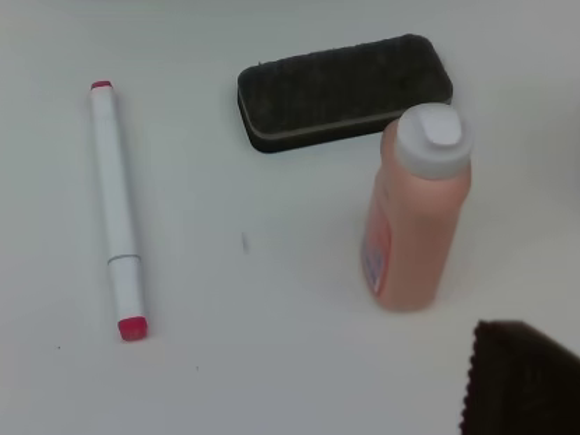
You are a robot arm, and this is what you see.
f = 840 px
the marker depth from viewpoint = 15.8 in
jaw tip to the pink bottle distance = 8.7 in
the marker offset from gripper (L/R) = 1.0 in left
